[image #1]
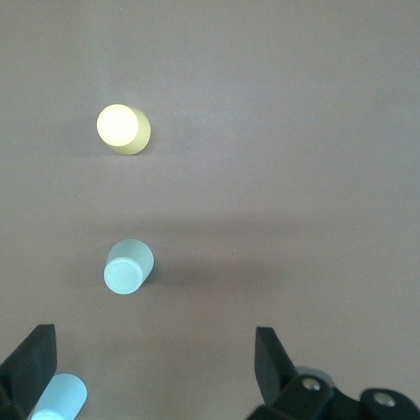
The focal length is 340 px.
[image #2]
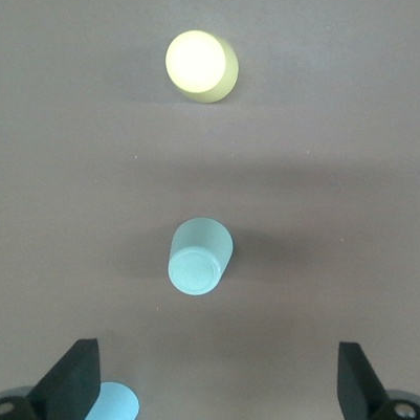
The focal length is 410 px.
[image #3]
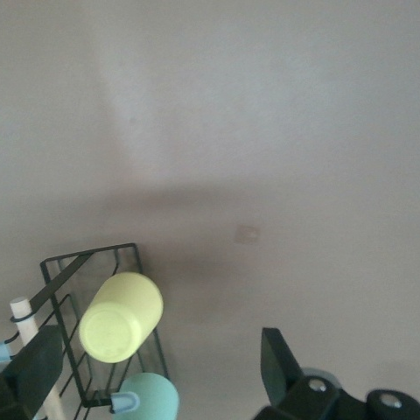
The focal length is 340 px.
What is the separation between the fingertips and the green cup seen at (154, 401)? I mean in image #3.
247 mm.

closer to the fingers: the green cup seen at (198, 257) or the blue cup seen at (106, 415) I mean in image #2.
The green cup.

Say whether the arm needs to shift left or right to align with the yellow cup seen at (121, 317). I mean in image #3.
Left.

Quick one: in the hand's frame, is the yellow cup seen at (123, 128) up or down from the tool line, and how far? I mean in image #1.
137 mm up.

